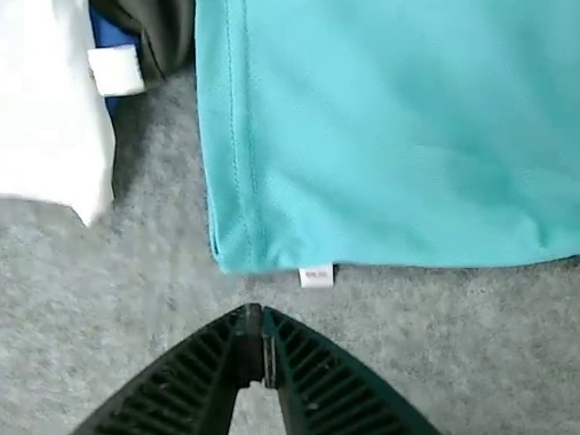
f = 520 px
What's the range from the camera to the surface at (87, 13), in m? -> 0.174
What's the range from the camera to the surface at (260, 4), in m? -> 0.201
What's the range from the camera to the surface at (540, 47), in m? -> 0.201
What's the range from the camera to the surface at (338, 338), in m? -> 0.226
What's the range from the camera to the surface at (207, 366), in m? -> 0.108
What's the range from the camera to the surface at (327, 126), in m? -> 0.208
